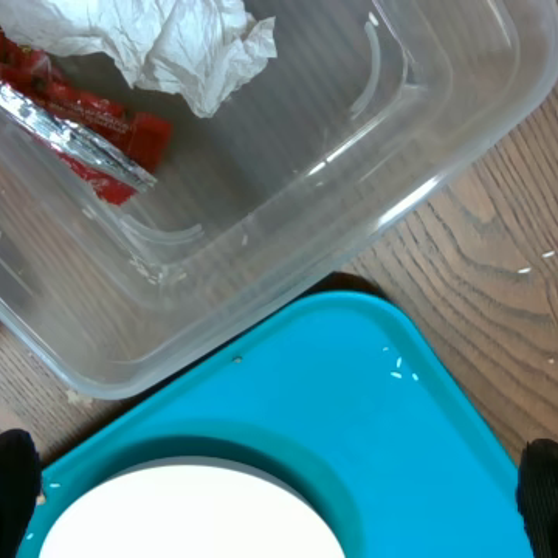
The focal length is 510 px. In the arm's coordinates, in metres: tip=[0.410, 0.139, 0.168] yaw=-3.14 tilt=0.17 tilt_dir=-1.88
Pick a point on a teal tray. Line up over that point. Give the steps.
Teal tray: at (326, 402)
Where the gripper would land: (263, 248)
Error right in the picture ≈ 0.035 m
Error up in the picture ≈ -0.090 m
Picture right, in the arm's axes = (cos(yaw), sin(yaw)) = (cos(-3.14), sin(-3.14)) = (-1.000, -0.002)
Picture up, in the arm's axes = (-sin(yaw), cos(yaw)) = (0.002, -1.000)
Move = error right × picture right + error up × picture up = 0.035 × (-1.000, -0.002) + (-0.090) × (0.002, -1.000) = (-0.035, 0.090) m
Target = tip + move = (0.410, 0.139) + (-0.035, 0.090) = (0.375, 0.229) m
Distance to move = √((-0.035)² + 0.090²) = 0.097 m
Lined up before moving (within 0.02 m)? 0.097 ≥ 0.02, so no
